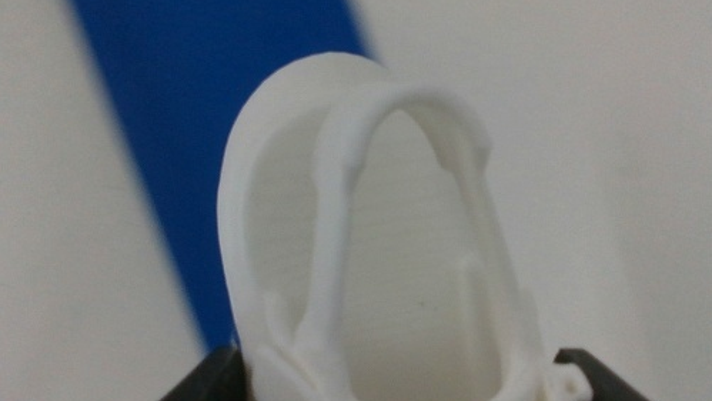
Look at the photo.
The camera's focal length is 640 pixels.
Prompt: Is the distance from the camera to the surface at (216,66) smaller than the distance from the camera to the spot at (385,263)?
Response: no

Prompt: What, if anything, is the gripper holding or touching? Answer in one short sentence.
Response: It appears to be holding a white, rounded object with an arched loop.

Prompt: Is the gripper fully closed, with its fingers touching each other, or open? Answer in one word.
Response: Open

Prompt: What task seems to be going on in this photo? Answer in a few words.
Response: Holding a white object

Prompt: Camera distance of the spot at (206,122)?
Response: roughly 9.4 in

